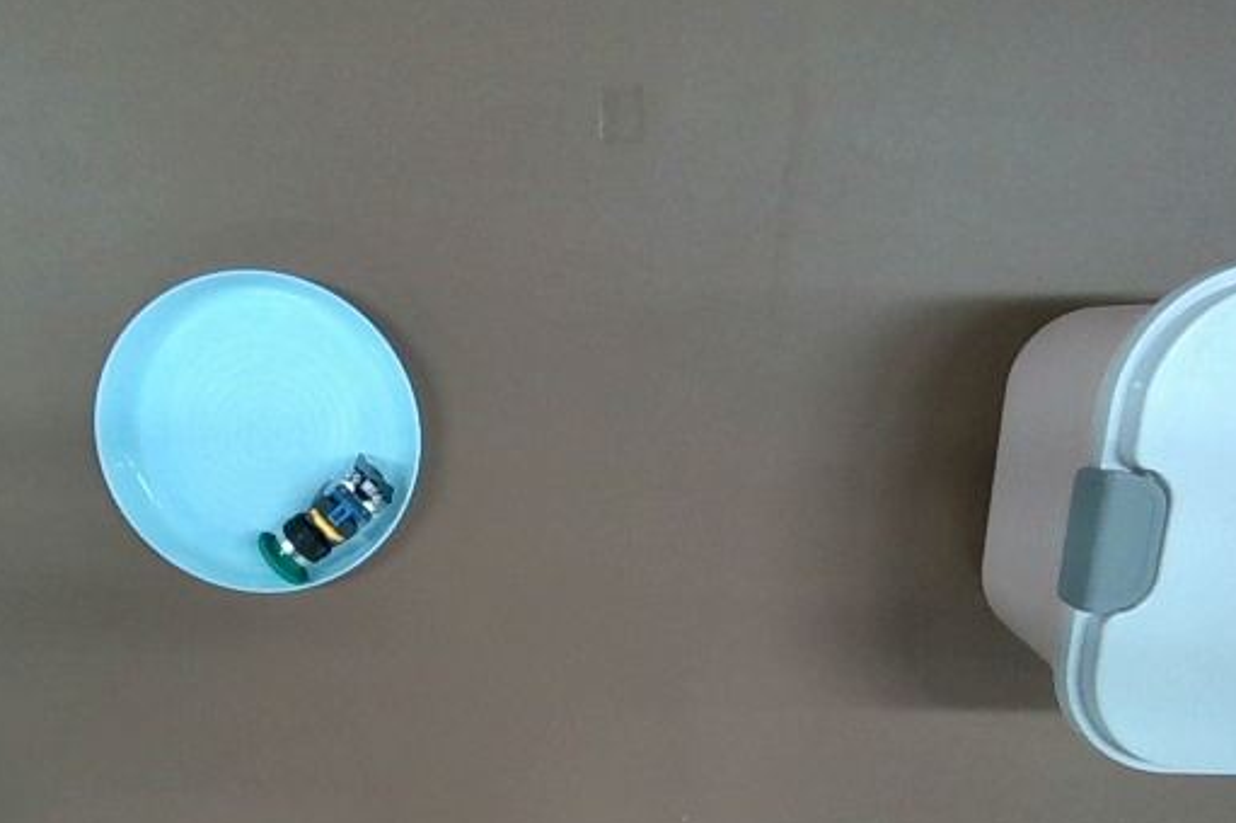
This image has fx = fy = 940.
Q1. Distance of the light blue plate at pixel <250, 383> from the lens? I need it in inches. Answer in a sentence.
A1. It's 21.4 inches away.

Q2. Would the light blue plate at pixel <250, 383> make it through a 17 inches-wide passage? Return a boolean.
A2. True

